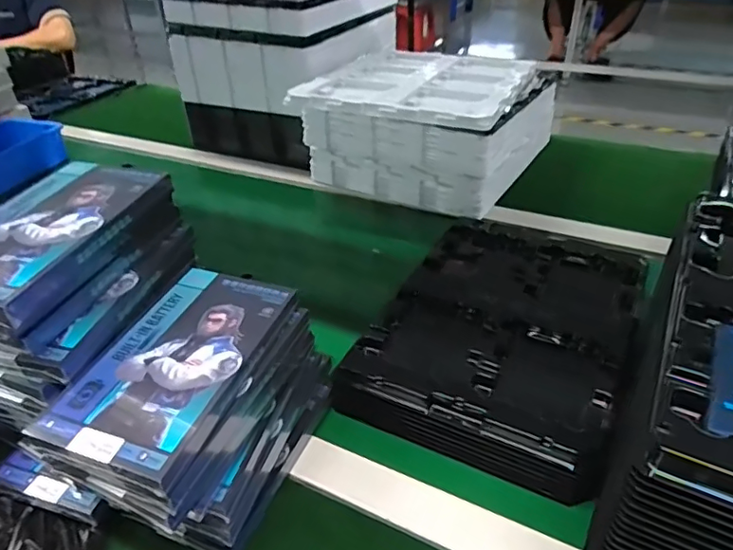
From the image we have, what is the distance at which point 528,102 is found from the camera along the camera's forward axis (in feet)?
2.587

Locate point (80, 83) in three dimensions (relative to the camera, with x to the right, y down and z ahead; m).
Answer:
(-0.721, -0.481, 1.356)

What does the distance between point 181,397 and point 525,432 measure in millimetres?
244

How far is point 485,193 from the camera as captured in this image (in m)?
0.745

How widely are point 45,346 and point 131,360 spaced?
54 millimetres

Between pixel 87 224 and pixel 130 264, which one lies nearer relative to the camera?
pixel 87 224

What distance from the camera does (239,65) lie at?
0.872m

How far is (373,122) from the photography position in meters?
0.754

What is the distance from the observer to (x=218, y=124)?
966 millimetres

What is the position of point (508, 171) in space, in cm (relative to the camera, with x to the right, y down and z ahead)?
(20.5, -15.0, 79.6)

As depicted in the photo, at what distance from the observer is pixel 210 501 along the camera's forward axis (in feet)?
1.104

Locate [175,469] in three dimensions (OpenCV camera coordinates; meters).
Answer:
(-0.103, 0.106, 0.293)

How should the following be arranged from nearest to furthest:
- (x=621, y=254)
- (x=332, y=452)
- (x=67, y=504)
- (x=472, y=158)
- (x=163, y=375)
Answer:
(x=163, y=375)
(x=67, y=504)
(x=332, y=452)
(x=621, y=254)
(x=472, y=158)

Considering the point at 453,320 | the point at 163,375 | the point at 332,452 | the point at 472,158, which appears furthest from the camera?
the point at 472,158

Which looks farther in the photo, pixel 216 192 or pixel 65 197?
pixel 216 192

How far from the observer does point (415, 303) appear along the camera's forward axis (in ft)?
1.762

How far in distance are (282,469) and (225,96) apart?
0.697 m

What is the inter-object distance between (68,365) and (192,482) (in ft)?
0.361

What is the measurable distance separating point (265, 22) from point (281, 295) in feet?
1.915

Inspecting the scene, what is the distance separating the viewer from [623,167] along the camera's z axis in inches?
38.69

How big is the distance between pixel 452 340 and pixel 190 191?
2.170 feet

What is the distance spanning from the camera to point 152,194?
0.408m

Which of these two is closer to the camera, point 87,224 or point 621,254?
point 87,224
